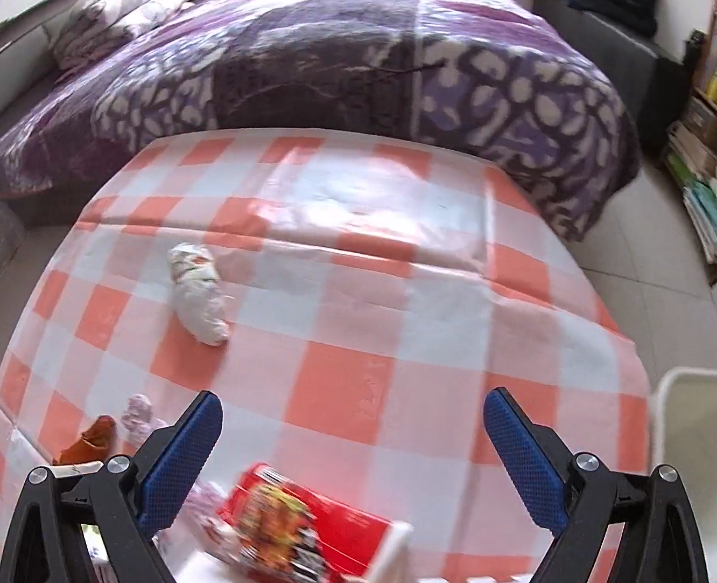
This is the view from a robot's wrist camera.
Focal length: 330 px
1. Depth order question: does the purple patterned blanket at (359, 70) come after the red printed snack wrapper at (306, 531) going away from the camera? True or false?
true
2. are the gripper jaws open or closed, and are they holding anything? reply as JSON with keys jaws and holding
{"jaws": "open", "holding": false}
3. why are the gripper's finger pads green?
They aren't green, they're blue.
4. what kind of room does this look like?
It looks like a bedroom, with a bed just behind the table.
